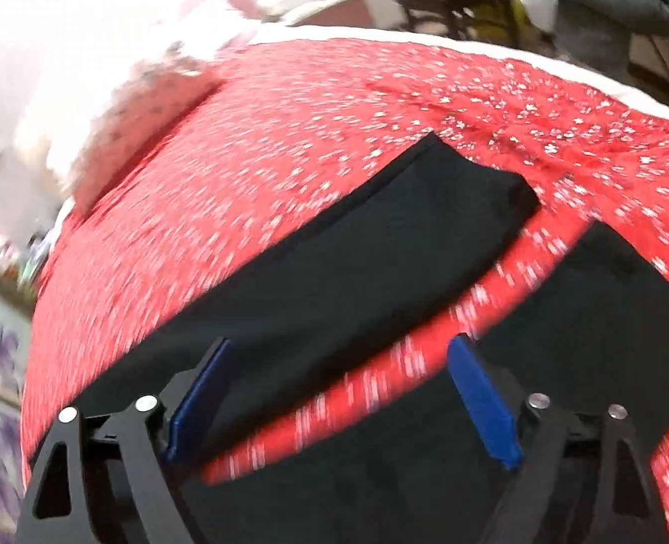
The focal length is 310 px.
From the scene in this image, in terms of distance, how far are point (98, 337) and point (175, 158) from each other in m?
0.437

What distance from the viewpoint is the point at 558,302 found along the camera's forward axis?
0.501ft

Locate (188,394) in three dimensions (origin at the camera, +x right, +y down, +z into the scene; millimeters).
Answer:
(-46, 39, 85)

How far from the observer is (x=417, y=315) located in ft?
0.651

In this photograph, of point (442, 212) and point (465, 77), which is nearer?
point (442, 212)

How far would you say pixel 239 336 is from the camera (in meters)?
0.237

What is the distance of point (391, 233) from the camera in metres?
0.242

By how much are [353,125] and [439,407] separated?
1.089 feet

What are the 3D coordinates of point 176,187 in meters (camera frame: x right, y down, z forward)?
(-0.300, -0.155, 0.514)

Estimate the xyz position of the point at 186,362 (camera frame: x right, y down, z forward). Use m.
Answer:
(-0.135, 0.084, 0.251)

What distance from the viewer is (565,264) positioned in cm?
16.5

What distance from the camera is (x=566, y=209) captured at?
0.186m

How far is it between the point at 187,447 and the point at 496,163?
0.291m

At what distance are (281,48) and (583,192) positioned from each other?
98.1cm

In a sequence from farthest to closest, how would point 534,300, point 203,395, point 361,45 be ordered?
1. point 361,45
2. point 534,300
3. point 203,395

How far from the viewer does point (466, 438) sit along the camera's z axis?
137 mm

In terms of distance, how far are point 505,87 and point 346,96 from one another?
9.23 inches

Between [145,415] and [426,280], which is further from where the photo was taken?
[426,280]

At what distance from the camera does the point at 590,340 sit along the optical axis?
0.432 feet

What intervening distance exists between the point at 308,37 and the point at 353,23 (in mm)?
732

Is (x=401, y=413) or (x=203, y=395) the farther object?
(x=401, y=413)

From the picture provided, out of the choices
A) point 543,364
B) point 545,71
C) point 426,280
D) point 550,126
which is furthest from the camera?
point 545,71

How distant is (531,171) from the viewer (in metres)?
0.216
